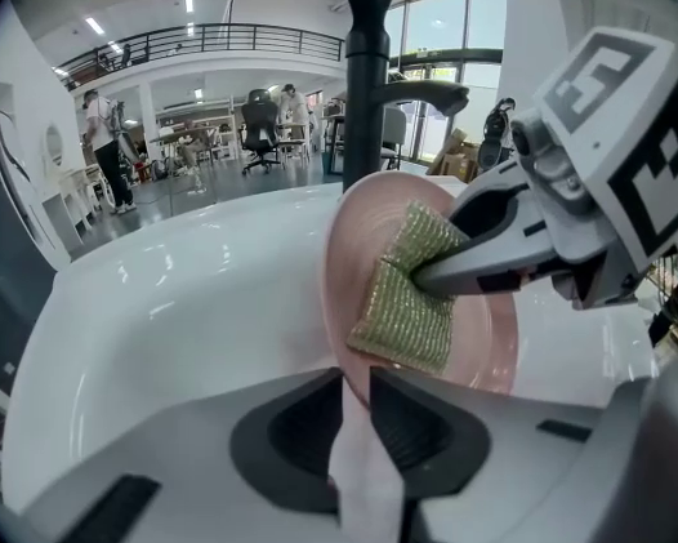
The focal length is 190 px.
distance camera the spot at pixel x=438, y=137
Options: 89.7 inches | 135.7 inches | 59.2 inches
135.7 inches
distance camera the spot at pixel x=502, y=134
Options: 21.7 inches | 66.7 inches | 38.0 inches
66.7 inches
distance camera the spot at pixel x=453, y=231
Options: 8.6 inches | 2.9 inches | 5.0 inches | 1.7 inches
5.0 inches
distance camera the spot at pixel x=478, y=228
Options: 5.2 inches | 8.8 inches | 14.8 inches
5.2 inches
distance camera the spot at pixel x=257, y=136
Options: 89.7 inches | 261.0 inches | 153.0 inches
89.7 inches
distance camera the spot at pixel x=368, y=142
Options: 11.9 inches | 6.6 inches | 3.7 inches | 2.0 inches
6.6 inches
